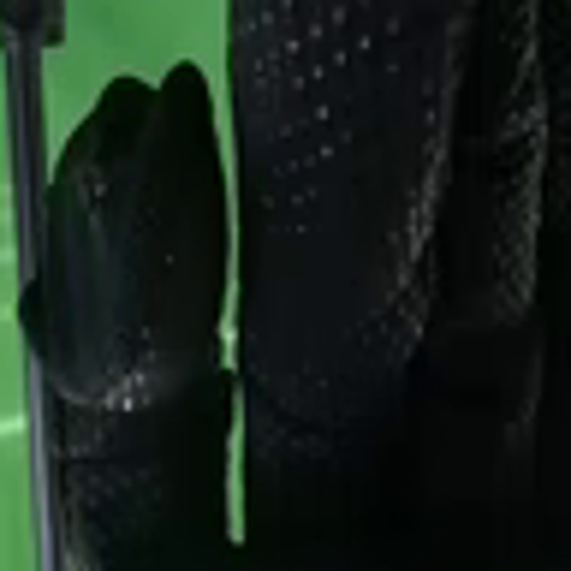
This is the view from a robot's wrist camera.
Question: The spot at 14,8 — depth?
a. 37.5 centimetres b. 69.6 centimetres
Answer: a

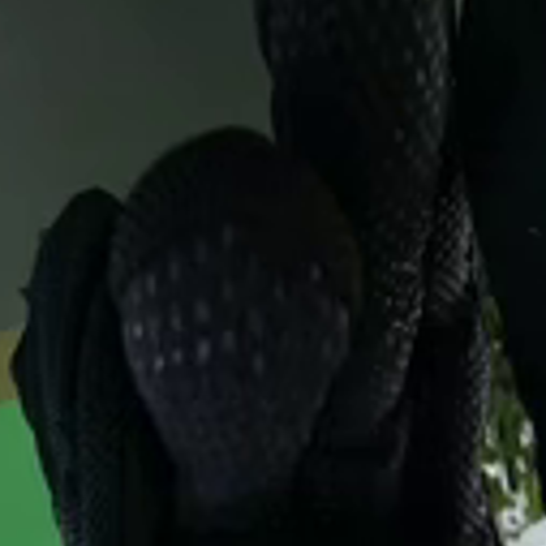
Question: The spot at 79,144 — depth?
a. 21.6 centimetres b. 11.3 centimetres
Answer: a

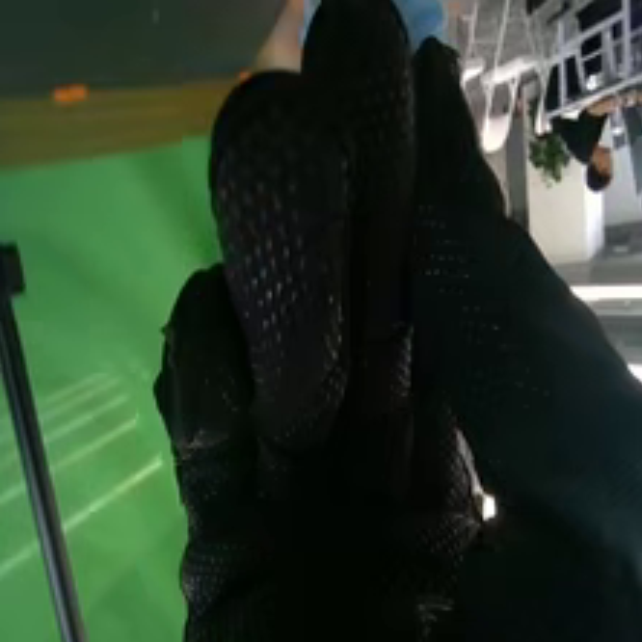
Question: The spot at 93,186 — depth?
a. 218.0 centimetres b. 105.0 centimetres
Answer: b

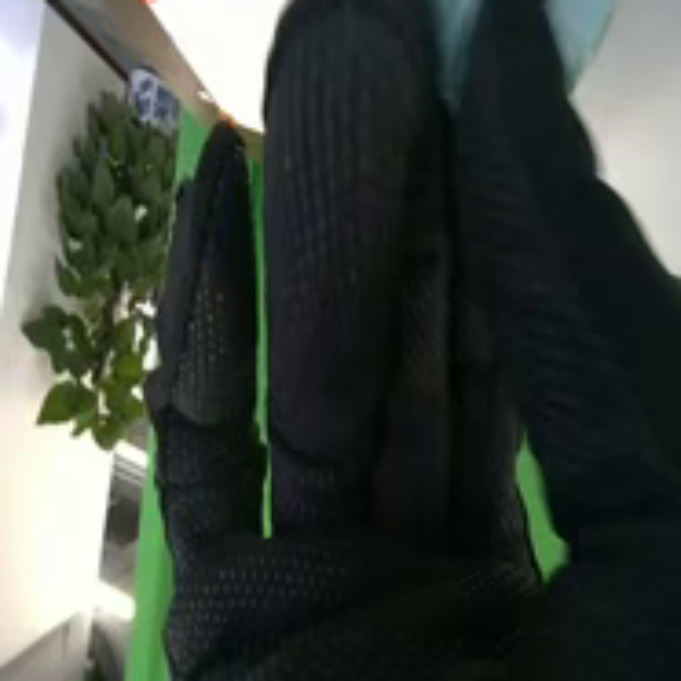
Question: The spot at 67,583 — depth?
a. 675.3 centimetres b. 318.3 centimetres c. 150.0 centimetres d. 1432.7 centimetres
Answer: b

